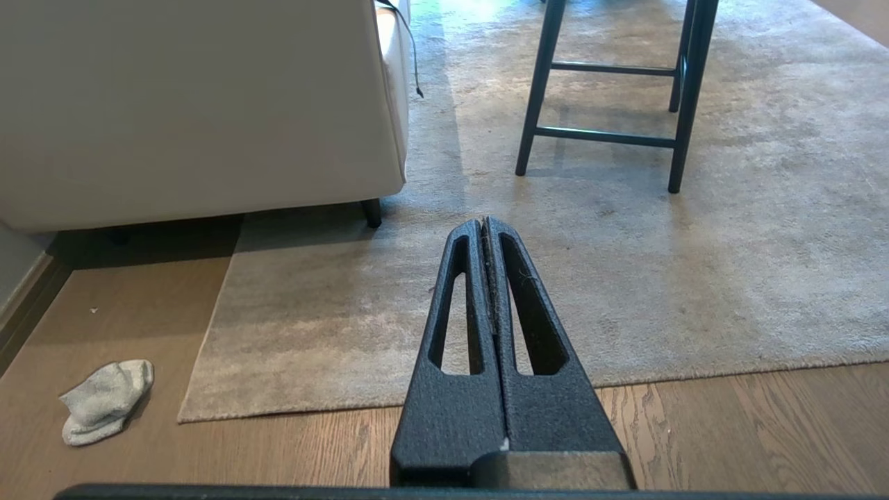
### I'd like the distance from the camera to the pale blue-grey cloth located at <103, 401>. I need it in cm.
78.3 cm.

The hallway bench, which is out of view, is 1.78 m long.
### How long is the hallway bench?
The hallway bench is 1.78 m long.

### What's the pale blue-grey cloth located at <103, 401>'s width (cm)?
10.9 cm.

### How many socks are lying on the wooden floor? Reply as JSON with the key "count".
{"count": 1}

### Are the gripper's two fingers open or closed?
Closed

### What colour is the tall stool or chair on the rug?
Black

